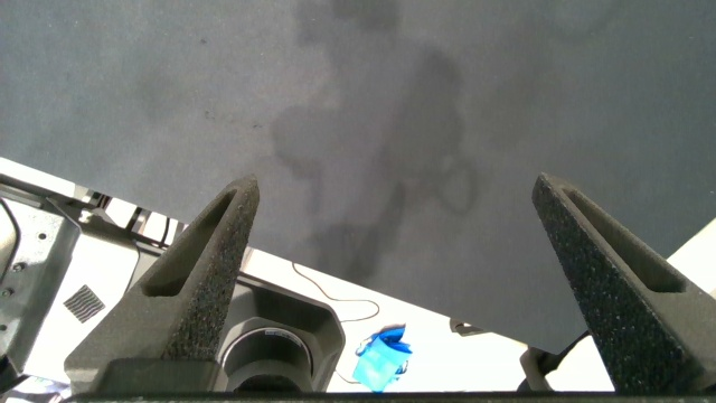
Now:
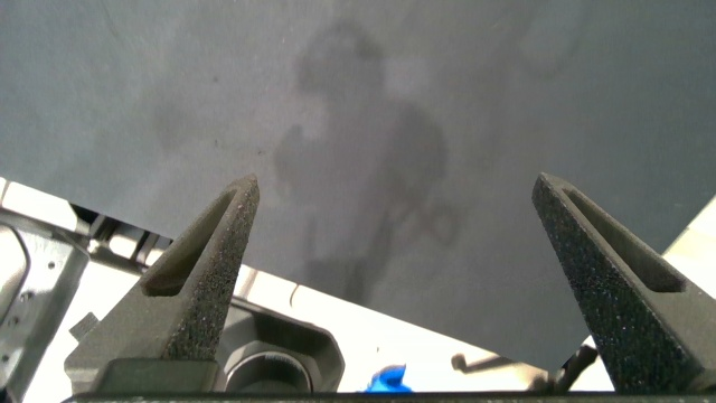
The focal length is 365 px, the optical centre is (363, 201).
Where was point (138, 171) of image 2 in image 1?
[122, 144]
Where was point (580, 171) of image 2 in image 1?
[607, 153]
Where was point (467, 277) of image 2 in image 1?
[475, 260]
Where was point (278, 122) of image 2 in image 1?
[275, 92]
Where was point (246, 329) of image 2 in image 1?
[246, 304]
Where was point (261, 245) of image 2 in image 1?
[259, 225]
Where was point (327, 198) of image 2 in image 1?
[329, 176]
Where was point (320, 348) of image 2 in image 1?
[320, 324]
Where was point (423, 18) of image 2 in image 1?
out of view
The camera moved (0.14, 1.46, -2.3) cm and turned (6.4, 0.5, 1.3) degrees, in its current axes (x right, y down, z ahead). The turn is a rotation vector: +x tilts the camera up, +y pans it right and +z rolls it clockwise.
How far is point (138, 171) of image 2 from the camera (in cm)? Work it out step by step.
Match in image 1: (122, 144)
Lens distortion: small
Corrected for the turn = (122, 144) rotated by (-6.4, -0.5, -1.3) degrees = (119, 190)
Shift in x = 119 - 138 = -19 px
Pixels from centre = 119 - 363 = -244 px
Depth = (focal length × move right - pixels from centre × move ahead) / shift = (365 × 0.14 - (-244) × (-2.3)) / (-19) = (51.1 - 561.2) / (-19) = -510.1 / (-19) = 26.8 cm
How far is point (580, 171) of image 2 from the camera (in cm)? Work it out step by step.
Match in image 1: (607, 153)
Lens distortion: small
Corrected for the turn = (607, 153) rotated by (-6.4, -0.5, -1.3) degrees = (600, 189)
Shift in x = 600 - 580 = 20 px
Pixels from centre = 600 - 363 = 237 px
Depth = (focal length × move right - pixels from centre × move ahead) / shift = (365 × 0.14 - 237 × (-2.3)) / 20 = (51.1 - (-545.1)) / 20 = 596.2 / 20 = 29.8 cm
